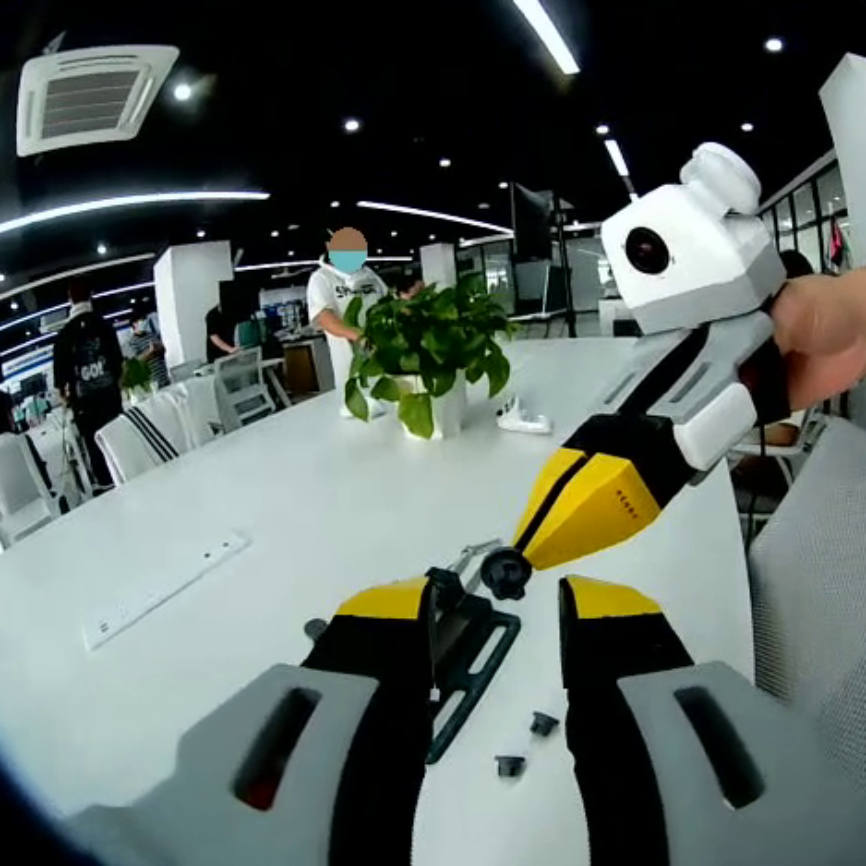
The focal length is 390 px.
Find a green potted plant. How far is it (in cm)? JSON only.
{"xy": [425, 344], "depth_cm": 66.0}
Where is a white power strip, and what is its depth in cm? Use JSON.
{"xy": [180, 578], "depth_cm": 34.9}
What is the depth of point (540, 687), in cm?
23.2
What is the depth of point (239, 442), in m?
0.88
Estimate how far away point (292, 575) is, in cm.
37.8
